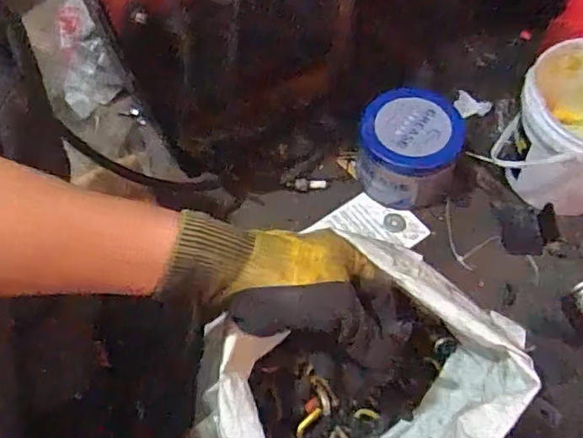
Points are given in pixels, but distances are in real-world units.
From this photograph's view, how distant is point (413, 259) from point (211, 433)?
21.9 cm

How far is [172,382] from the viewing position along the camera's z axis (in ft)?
1.730

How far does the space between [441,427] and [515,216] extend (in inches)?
12.99

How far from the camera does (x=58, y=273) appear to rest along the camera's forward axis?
0.327 metres

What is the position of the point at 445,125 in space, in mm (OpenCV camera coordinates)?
(185, -112, 669)

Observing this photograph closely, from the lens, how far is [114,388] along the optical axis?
0.507m

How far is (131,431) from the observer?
0.500 m

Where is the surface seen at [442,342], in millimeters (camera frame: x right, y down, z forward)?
(150, 123, 552)

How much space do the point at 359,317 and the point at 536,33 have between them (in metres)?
0.621

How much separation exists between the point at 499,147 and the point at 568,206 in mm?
113

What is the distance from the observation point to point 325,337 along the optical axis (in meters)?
0.511

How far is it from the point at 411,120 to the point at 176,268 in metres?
0.419

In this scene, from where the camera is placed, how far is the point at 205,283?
358mm

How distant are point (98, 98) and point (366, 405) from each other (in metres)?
0.587

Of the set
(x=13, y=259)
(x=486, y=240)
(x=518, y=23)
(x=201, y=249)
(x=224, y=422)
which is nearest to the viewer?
(x=13, y=259)

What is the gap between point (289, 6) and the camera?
2.083ft

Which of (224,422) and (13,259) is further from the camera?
(224,422)

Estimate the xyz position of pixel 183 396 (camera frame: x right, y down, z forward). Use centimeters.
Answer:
(-10.3, 16.8, 52.7)

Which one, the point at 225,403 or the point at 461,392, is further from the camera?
the point at 461,392

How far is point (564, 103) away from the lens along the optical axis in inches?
28.61

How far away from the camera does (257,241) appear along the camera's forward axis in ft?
1.172

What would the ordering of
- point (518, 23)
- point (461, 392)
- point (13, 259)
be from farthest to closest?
1. point (518, 23)
2. point (461, 392)
3. point (13, 259)

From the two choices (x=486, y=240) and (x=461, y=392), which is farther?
(x=486, y=240)
